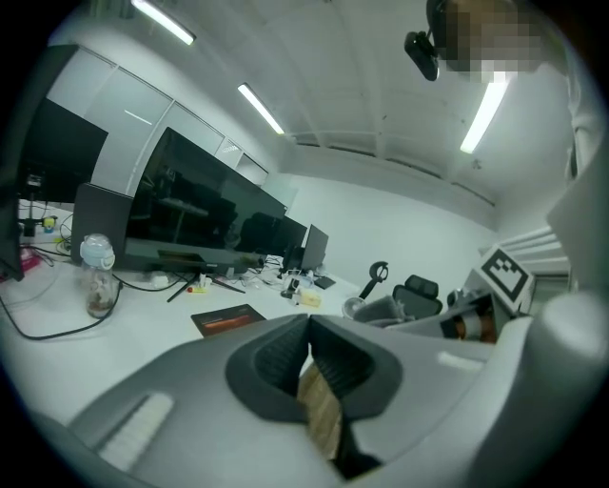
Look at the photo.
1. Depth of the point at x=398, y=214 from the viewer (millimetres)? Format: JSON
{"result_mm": 2648}
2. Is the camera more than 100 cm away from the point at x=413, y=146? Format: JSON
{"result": true}
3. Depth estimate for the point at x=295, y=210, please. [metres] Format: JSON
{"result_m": 3.458}
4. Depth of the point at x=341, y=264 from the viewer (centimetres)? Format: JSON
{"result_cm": 284.1}
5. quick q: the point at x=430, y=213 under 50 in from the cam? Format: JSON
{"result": false}
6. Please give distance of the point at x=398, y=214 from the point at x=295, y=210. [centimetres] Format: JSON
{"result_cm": 232.7}
